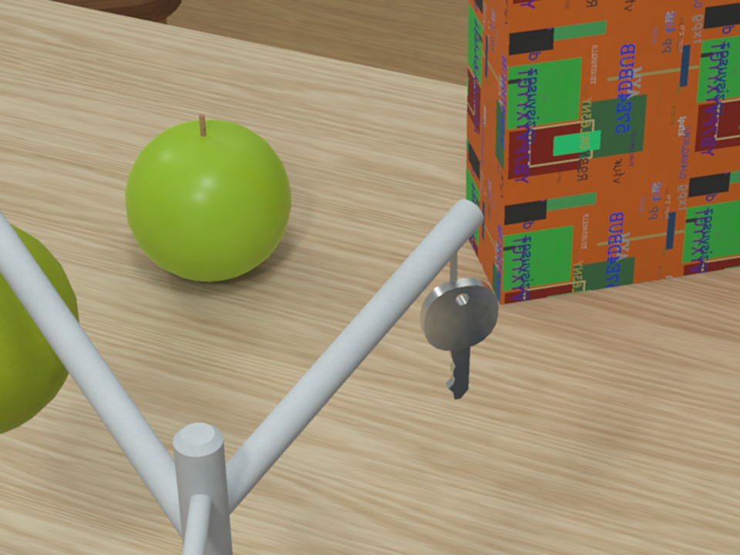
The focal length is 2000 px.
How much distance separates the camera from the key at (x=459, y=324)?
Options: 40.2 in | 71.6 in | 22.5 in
22.5 in
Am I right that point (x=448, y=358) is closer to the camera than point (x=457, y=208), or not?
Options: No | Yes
No
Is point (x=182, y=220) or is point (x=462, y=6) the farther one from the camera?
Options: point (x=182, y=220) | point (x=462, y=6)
point (x=462, y=6)
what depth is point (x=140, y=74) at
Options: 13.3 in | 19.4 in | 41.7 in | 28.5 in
41.7 in
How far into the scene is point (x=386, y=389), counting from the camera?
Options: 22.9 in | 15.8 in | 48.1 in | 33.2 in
33.2 in
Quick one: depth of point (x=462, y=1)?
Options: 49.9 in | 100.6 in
100.6 in
